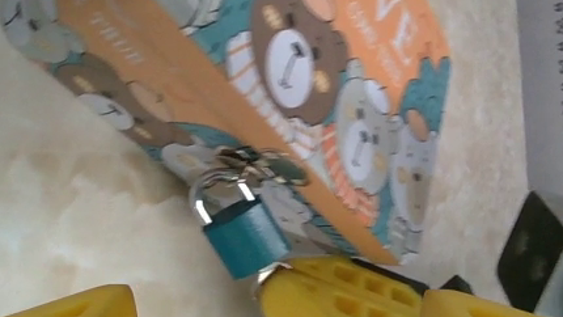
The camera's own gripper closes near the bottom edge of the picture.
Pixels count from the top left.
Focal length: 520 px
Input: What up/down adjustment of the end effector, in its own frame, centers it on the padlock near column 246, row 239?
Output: down: 4.4 cm
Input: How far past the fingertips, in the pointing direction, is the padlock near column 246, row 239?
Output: around 7.8 cm
